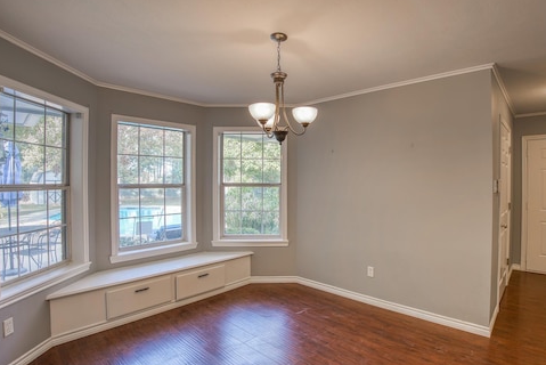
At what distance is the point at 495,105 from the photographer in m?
2.71

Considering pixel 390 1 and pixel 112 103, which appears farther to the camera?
pixel 112 103

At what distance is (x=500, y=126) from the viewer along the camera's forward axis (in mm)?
3029

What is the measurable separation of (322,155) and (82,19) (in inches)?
108

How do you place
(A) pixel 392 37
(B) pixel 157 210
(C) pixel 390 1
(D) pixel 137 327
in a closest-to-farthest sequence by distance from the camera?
(C) pixel 390 1 < (A) pixel 392 37 < (D) pixel 137 327 < (B) pixel 157 210

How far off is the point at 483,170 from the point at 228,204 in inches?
125

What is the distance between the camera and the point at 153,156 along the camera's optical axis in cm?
396

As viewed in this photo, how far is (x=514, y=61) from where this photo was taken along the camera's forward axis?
241 centimetres

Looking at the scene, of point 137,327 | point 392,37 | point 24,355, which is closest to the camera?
point 392,37

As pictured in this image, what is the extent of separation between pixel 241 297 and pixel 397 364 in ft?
6.76

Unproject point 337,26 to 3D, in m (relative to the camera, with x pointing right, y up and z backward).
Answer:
(0.47, 1.09, -2.05)

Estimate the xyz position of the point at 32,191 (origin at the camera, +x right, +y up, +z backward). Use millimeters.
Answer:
(-2048, -74, -2843)

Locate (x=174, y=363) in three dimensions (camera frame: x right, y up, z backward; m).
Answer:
(-0.76, -1.44, -2.48)

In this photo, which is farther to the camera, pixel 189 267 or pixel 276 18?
pixel 189 267

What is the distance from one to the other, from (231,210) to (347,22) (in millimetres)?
2997

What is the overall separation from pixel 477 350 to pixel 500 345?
28 centimetres

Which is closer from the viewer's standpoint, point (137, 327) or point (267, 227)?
point (137, 327)

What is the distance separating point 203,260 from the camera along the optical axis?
12.7 ft

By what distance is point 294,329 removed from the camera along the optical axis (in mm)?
2915

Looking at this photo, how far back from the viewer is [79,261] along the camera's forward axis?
3287 millimetres

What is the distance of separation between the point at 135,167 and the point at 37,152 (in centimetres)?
101

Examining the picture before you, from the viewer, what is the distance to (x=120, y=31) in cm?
231

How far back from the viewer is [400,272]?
3.17 metres
